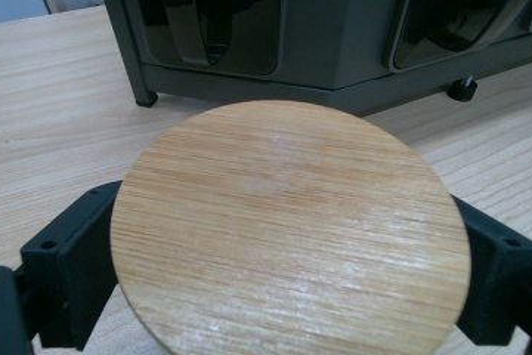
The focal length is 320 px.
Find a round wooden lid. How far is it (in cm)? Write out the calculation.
Position in the image: (290, 240)
Endpoints: (113, 227), (463, 227)
Size in the image = 463 - 113 = 350 px
True size ≈ 7.4 cm
Depth = focal length · true size / size in the image = 320 · 7.4 / 350 = 6.8 cm
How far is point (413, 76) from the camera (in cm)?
20.8
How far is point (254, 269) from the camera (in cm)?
6.2
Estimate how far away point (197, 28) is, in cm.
17.9
